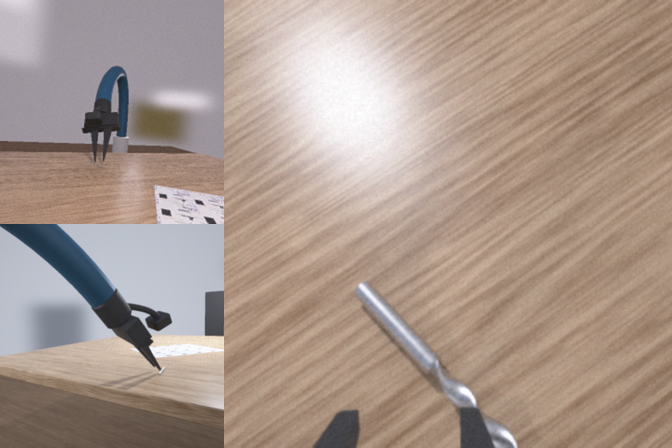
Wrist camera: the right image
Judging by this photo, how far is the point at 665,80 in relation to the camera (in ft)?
0.444

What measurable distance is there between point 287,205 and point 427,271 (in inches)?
1.81

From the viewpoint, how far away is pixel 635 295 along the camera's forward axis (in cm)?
11.1

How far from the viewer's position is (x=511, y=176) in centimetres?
13.2

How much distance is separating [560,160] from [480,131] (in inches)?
0.94

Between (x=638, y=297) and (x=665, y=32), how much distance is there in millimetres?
79

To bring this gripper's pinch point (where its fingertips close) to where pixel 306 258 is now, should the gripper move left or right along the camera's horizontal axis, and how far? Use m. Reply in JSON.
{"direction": "left", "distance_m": 0.029}

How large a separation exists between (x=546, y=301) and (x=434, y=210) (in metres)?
0.037

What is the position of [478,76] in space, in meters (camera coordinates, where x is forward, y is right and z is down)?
(0.150, 0.009, -0.043)

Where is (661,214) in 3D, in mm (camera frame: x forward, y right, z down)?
(119, 50, -2)

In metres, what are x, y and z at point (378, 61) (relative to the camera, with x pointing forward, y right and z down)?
(0.161, -0.022, -0.051)

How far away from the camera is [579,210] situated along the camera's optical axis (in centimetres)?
12.3

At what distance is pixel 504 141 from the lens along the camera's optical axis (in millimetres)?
137

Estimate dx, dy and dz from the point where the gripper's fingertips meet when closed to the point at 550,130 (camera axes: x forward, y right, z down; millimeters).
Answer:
(35, 35, -63)

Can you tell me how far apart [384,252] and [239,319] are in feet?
0.130

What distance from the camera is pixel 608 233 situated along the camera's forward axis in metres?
0.119

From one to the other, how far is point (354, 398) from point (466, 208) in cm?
5.2

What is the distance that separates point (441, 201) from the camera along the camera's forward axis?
0.132 m

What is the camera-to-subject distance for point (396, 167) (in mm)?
140

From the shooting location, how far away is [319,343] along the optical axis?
4.78 inches
